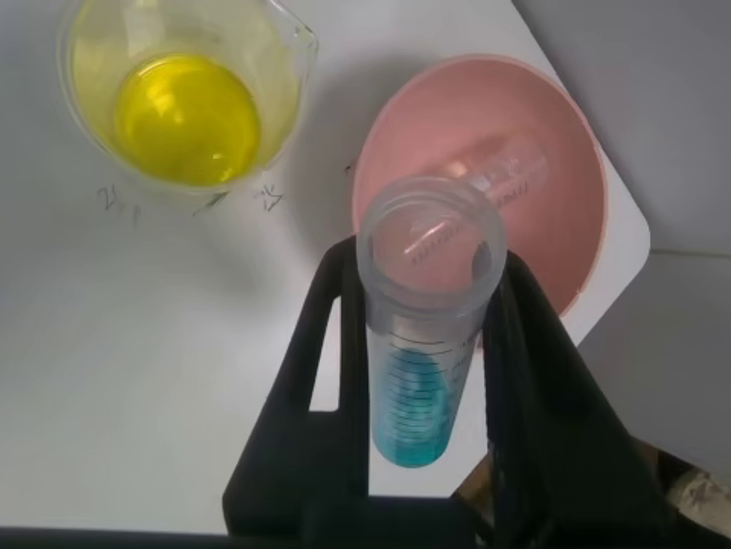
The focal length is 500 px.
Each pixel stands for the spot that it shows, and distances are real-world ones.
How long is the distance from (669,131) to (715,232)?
89 millimetres

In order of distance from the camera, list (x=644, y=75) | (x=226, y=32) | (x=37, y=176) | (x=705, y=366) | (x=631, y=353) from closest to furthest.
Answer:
(x=37, y=176) → (x=226, y=32) → (x=644, y=75) → (x=705, y=366) → (x=631, y=353)

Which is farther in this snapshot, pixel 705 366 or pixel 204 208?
pixel 705 366

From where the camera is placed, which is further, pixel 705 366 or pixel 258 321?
pixel 705 366

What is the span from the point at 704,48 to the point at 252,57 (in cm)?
24.1

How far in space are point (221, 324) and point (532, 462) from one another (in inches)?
9.29

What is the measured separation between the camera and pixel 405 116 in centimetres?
24.8

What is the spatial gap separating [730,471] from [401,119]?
587 mm

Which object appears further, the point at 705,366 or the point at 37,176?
the point at 705,366

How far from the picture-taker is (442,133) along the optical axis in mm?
286

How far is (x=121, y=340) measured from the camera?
0.27 metres

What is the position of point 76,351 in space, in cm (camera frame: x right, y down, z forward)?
(-14.9, 4.0, 25.8)

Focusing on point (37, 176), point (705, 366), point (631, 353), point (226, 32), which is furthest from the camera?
point (631, 353)

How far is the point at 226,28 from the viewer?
0.879 feet

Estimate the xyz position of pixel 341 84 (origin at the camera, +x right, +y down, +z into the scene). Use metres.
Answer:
(-0.014, -0.111, 0.292)

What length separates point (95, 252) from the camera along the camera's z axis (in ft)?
0.84

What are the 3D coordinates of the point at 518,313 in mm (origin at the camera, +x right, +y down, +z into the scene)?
(31, 8, 99)

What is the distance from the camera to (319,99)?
0.947 feet

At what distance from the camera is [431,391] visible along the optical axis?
0.13 meters

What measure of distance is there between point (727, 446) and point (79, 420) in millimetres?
603

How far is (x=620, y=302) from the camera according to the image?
493 mm

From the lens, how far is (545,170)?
0.961ft

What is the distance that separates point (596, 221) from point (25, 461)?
13.06 inches
